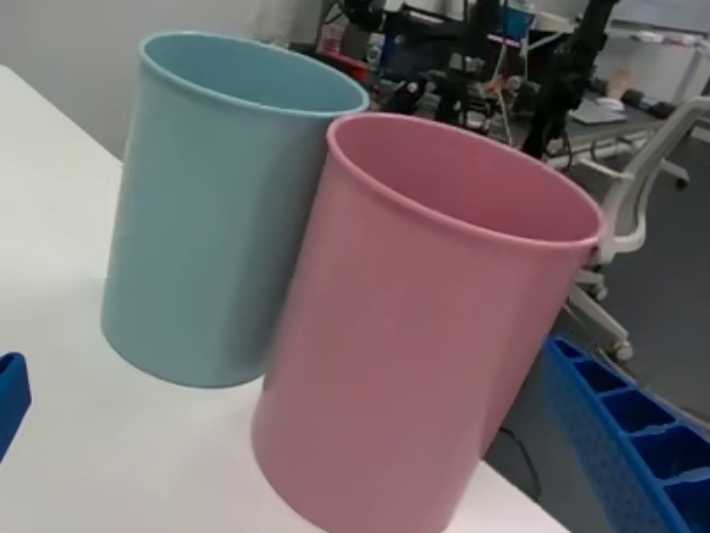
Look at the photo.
Which vertical rule-of-thirds line is the light blue bin near (222,167) nearer to: right or left?
a. right
b. left
Answer: b
Suppose two grippers wait at opposite side edges of the image. Which one, right or left, has the longer reach to the light blue bin near (222,167)?
a. right
b. left
Answer: a
